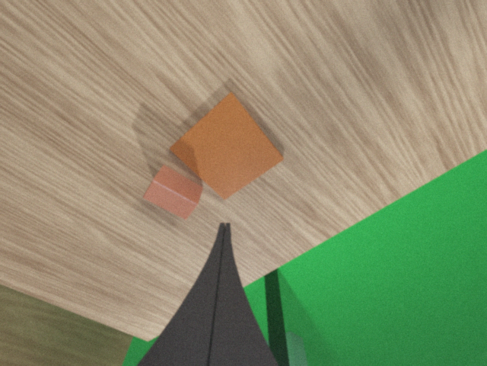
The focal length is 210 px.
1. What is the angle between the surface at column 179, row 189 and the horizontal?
roughly 89 deg
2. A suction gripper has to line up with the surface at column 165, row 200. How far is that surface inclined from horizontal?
roughly 0 deg
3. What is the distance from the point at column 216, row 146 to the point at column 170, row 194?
roughly 6 cm
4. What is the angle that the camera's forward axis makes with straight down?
roughly 32 deg
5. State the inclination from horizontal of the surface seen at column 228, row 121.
roughly 0 deg
